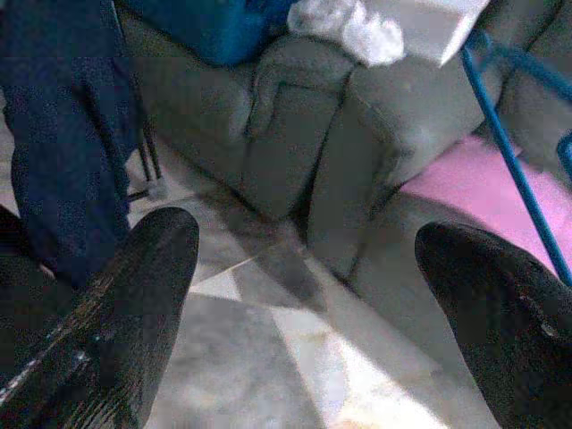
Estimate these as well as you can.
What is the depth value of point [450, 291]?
0.088 meters.
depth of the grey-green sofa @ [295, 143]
0.891 meters.
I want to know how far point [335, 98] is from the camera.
0.770 meters.
